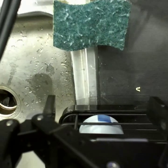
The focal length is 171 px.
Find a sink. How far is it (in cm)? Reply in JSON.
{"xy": [33, 63], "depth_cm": 45.3}
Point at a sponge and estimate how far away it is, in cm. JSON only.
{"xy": [90, 24], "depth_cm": 24.4}
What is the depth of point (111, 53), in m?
0.293
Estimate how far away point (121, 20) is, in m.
0.241
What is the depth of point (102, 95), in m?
0.326
